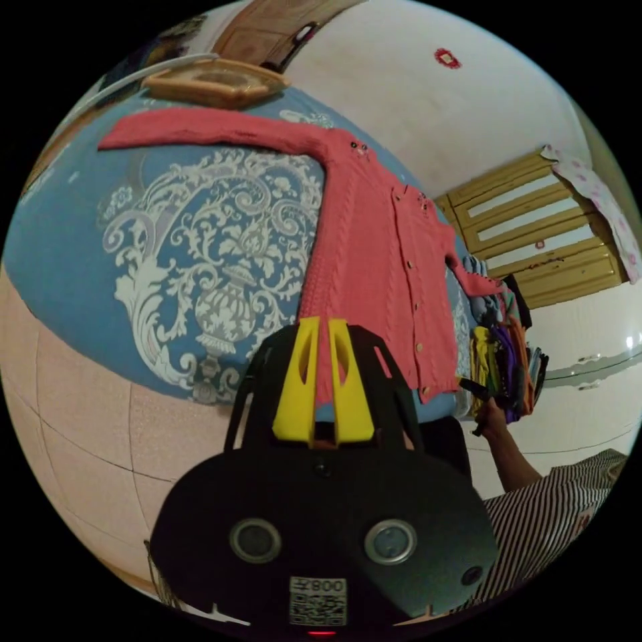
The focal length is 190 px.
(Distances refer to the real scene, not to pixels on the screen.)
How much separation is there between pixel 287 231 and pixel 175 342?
0.250 m

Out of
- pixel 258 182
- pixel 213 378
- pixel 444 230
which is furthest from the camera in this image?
pixel 444 230

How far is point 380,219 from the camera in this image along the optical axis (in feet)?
1.508

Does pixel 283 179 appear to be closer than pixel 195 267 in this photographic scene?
No

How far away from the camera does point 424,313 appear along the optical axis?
0.487 meters

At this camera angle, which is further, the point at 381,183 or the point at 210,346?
the point at 381,183

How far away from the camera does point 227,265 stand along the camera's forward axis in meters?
0.238

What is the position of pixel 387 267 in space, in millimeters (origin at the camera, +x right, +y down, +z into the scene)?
(156, -147, 434)

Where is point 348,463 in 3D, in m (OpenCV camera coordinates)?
(0.007, 0.041, 0.048)

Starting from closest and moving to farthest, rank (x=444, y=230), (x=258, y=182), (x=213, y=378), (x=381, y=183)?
(x=213, y=378), (x=258, y=182), (x=381, y=183), (x=444, y=230)

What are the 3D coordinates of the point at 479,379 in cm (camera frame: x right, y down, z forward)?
(77.0, 25.8, 71.9)

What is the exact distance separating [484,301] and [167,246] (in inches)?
51.46

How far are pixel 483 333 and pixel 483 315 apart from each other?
5.78 inches

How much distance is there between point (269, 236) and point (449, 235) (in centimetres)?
87.6

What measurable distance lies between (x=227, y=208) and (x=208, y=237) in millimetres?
66

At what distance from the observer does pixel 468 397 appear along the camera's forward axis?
0.671 m

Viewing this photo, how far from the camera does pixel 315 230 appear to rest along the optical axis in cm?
34.2

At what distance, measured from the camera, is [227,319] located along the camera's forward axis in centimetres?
22.8

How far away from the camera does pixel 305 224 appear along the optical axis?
1.083 ft

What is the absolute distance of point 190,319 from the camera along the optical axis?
0.656 feet

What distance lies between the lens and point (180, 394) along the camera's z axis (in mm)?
184

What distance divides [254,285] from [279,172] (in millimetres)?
275
